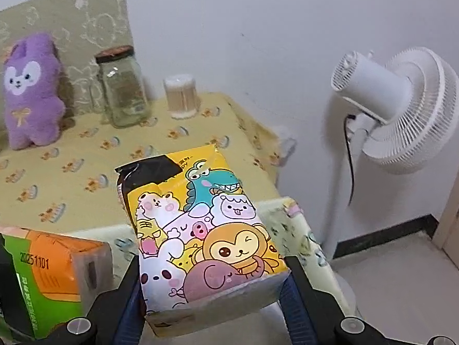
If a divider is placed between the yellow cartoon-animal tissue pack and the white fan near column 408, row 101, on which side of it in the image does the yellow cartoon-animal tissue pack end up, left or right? Left
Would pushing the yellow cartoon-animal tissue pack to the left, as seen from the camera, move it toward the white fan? No
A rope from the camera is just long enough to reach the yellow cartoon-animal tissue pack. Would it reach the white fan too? No
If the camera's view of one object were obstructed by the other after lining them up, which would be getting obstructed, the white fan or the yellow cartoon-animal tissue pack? The white fan
